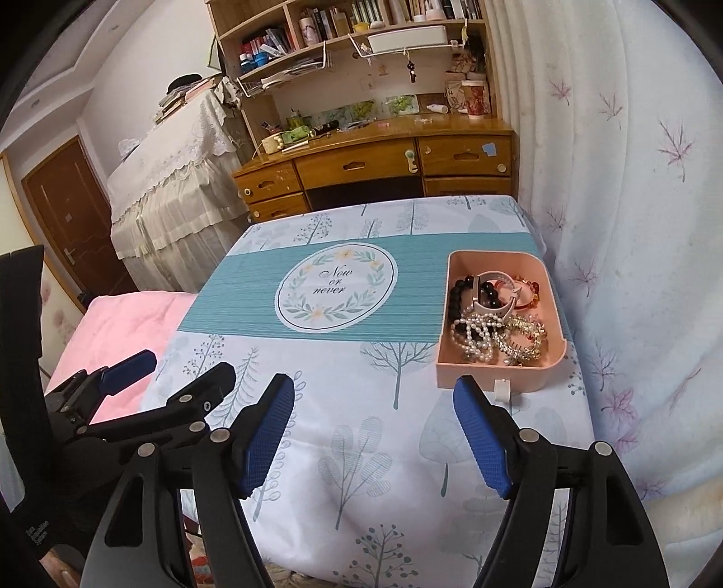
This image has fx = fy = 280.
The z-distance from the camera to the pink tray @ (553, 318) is 262 mm.
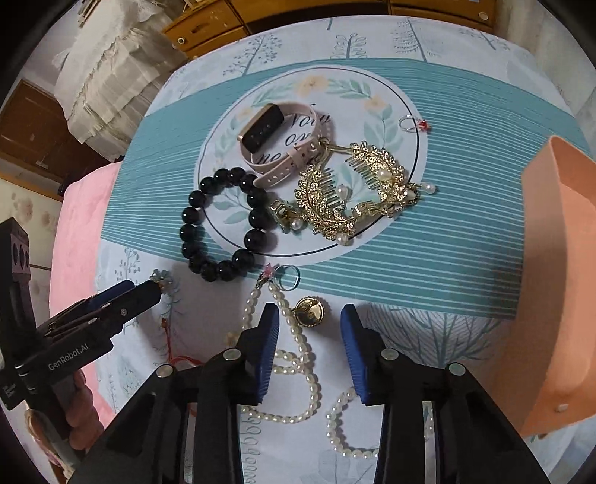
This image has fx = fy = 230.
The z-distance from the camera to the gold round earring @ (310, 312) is 139 mm.
